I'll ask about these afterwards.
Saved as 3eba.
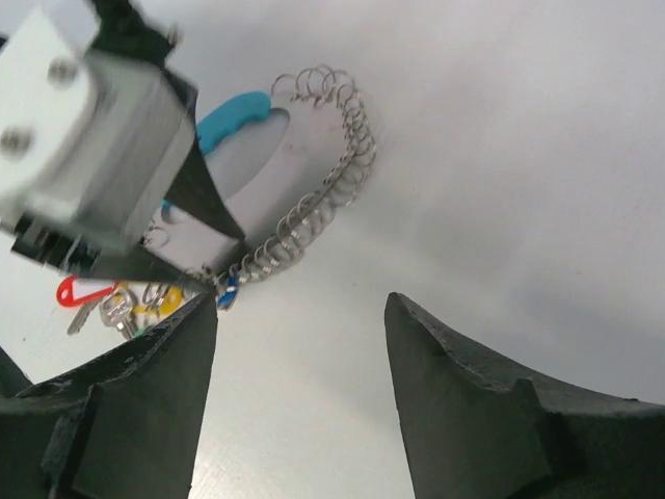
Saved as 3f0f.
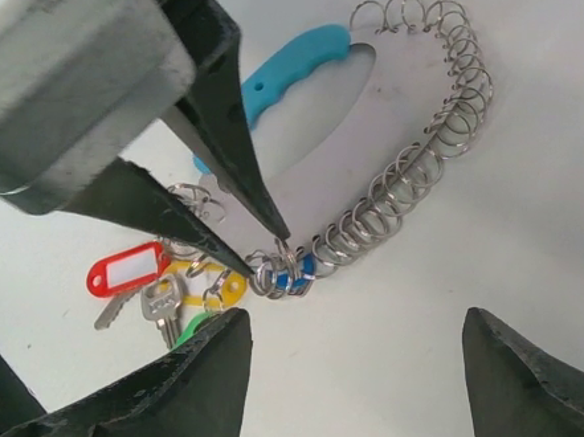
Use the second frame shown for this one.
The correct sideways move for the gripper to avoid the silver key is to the right.
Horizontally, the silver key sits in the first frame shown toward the left.
